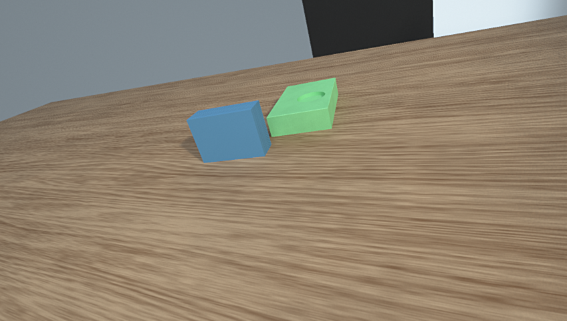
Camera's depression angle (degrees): 27
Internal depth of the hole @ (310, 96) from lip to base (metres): 0.004
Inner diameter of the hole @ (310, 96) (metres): 0.029
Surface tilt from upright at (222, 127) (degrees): 0
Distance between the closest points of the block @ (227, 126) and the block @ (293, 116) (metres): 0.017
